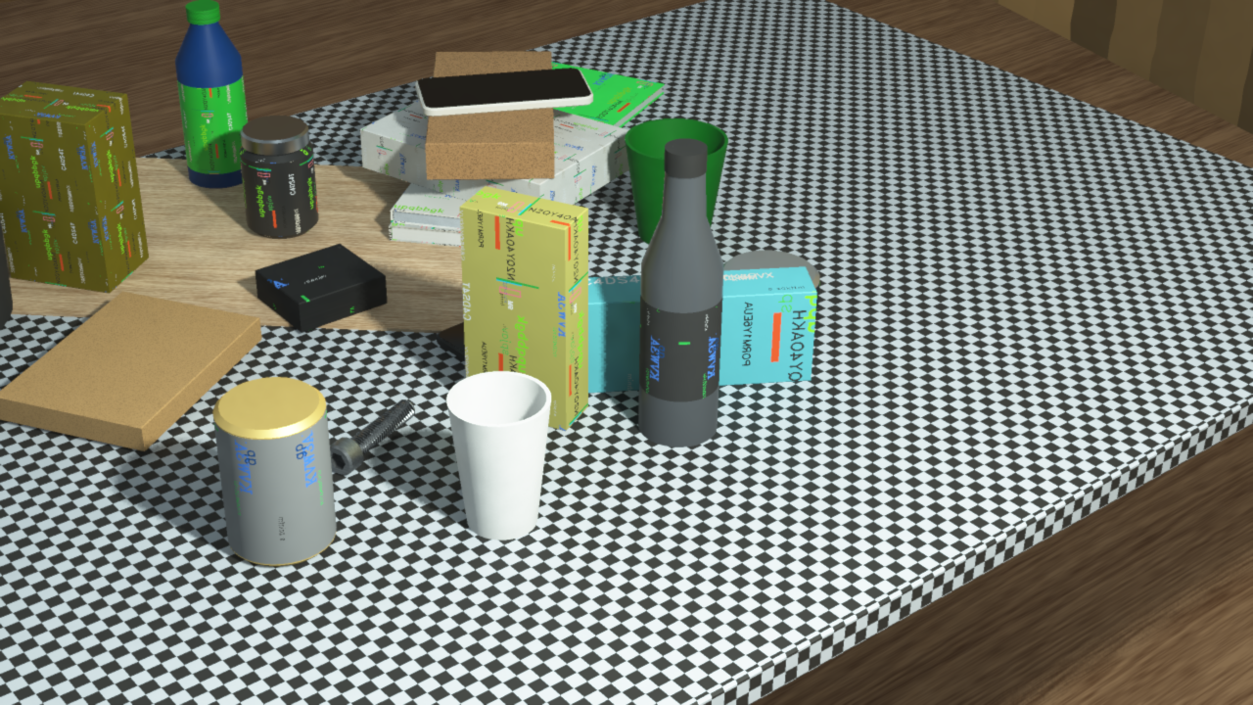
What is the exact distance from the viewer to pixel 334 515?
127.4 cm

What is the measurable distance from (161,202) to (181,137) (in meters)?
1.973

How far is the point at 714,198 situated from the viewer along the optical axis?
1655 mm

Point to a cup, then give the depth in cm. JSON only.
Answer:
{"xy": [500, 449], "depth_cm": 123.8}

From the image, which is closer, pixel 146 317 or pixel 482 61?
pixel 146 317

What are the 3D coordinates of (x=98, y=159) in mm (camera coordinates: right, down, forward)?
(-434, -159, 1527)

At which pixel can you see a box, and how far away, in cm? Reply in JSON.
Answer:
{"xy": [69, 187], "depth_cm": 153.4}

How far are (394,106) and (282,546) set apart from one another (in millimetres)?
796

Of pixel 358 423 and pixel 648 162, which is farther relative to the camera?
pixel 648 162

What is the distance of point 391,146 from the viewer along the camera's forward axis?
1701 mm

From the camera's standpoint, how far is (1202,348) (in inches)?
60.02

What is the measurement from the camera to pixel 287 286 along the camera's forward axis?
153.4 cm

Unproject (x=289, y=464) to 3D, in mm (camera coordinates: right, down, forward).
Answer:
(-221, 73, 1215)

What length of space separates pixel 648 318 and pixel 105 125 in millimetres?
508

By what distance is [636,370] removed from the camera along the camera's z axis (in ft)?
4.749

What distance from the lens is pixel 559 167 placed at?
5.397 feet

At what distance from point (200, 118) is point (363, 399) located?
1.387 feet

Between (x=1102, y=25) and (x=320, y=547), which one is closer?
(x=320, y=547)

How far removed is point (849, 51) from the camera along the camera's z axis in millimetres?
2088
